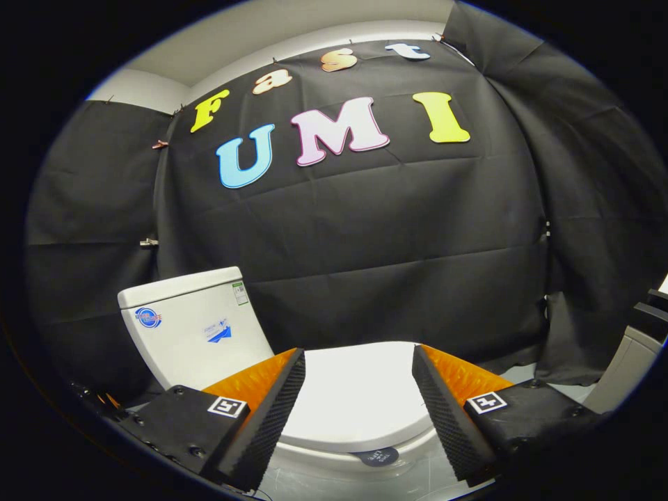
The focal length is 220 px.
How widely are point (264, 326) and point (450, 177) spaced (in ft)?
3.456

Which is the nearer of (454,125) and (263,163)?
(454,125)

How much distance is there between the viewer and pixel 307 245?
0.853 meters

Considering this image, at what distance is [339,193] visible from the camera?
31.71 inches

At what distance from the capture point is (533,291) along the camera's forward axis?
63.7 centimetres

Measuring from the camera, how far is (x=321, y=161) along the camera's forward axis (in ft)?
2.667

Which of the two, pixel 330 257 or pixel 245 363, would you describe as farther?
pixel 330 257

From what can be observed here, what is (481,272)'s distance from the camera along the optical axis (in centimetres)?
69.5

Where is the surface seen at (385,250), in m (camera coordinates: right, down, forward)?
(0.181, 0.001, 0.784)

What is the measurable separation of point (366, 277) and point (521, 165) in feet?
2.779

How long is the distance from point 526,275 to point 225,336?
1062mm

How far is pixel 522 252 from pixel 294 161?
1010mm

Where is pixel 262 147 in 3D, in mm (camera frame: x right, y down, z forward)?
(-335, -532, 876)

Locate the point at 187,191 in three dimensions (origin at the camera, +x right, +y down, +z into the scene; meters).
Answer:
(-0.824, -0.374, 1.001)

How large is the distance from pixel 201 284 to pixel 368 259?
56.1cm

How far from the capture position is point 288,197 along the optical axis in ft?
2.814

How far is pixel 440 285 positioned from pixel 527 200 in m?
0.551

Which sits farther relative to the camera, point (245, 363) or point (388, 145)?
point (388, 145)

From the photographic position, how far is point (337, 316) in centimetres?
84.7

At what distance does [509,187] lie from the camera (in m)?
0.633

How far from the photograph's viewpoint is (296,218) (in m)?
0.855
